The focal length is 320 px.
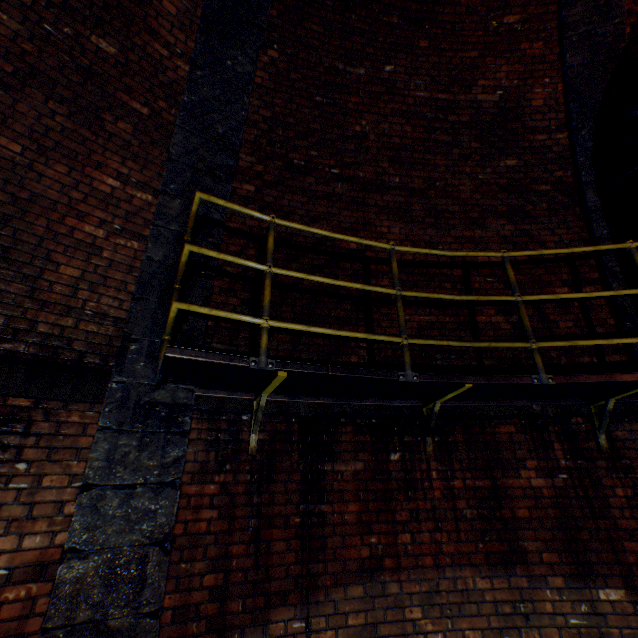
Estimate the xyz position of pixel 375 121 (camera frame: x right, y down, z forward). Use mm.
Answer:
(776, -2726, 4395)

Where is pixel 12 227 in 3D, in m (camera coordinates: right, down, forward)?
(-2.55, -0.76, 2.66)

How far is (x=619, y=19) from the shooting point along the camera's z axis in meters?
3.96

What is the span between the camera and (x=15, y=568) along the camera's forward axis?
209 centimetres

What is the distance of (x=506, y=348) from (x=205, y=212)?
387cm

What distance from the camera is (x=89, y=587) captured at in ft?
6.87

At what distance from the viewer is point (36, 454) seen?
2340 mm

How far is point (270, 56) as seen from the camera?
3.92m

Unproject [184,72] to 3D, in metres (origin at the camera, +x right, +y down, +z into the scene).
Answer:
(-1.49, -2.74, 3.55)

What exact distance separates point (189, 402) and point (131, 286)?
1261mm

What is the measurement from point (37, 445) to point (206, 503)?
4.43 ft

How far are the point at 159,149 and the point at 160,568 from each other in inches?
151

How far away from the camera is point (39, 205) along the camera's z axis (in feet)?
9.14

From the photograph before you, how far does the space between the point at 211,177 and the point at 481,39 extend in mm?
4188

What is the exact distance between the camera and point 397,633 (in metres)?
2.76

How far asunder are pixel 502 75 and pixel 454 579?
6092 millimetres

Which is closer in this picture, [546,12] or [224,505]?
[224,505]

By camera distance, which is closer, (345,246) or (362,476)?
(362,476)

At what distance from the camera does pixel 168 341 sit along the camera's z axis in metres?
2.49

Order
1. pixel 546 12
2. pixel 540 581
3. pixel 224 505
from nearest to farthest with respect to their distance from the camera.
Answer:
pixel 224 505, pixel 540 581, pixel 546 12

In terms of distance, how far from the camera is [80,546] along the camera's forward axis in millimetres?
2146

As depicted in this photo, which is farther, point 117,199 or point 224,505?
point 117,199

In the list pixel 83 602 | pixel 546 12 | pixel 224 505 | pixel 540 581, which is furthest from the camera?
pixel 546 12
